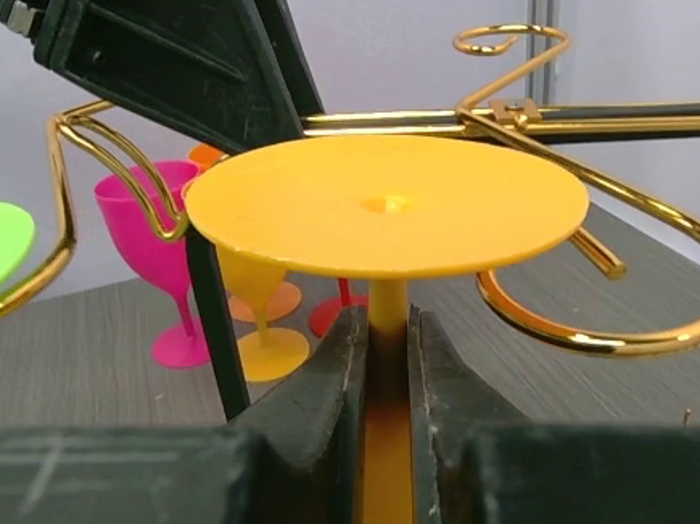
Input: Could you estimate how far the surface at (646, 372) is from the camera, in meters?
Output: around 0.499 meters
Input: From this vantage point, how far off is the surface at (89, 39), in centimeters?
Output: around 19.8 centimeters
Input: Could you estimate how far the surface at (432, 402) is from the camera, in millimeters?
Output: around 88 millimeters
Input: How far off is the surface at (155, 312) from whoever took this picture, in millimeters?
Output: around 659 millimeters
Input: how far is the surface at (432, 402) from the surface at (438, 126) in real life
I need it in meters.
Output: around 0.144 meters
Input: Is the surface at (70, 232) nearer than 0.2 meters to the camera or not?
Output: yes
